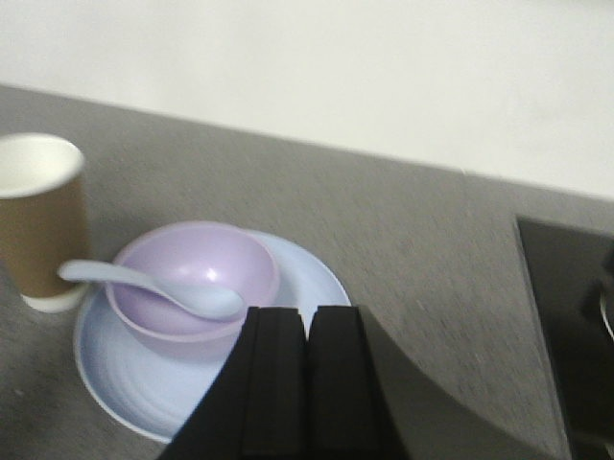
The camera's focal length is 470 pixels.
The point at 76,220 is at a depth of 0.390 m.
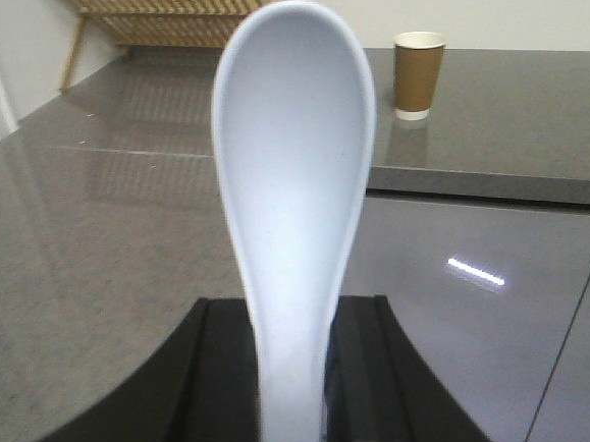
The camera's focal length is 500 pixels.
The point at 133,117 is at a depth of 0.960 m.
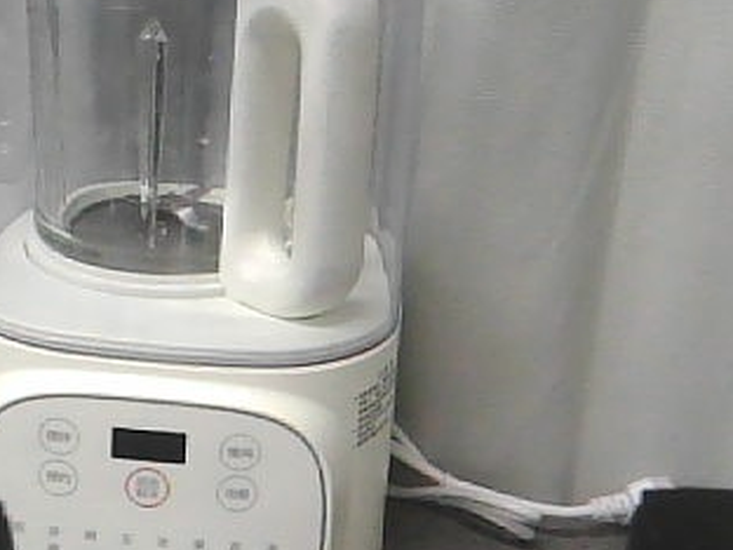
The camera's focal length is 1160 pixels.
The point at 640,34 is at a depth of 0.613 m.
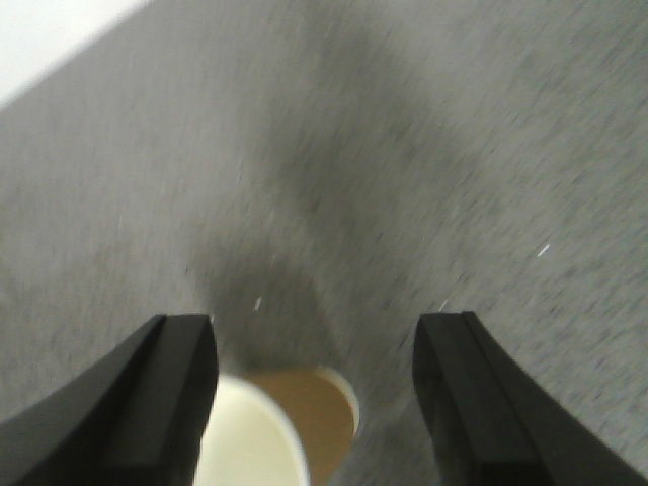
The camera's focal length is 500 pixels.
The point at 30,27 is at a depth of 0.437 m.
